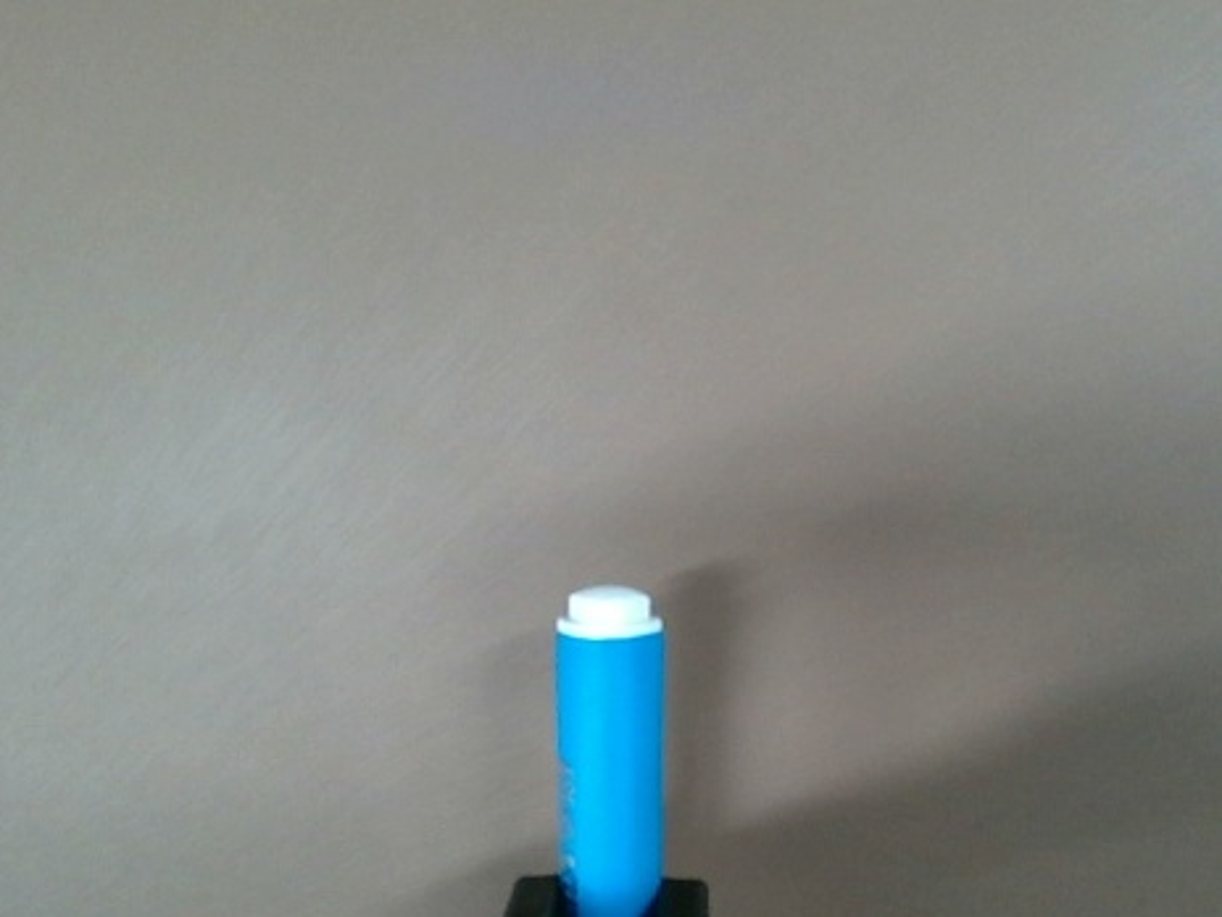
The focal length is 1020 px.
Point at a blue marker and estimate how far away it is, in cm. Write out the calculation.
Position in the image: (609, 649)
Opposite edges: (567, 893), (657, 893)
Apparent size = 657 - 567 = 90 px
Real size ≈ 1.3 cm
Depth = focal length · real size / apparent size = 1020 · 1.3 / 90 = 14.7 cm
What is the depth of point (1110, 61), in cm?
17.2
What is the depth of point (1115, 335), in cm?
17.6
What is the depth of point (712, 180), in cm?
17.6
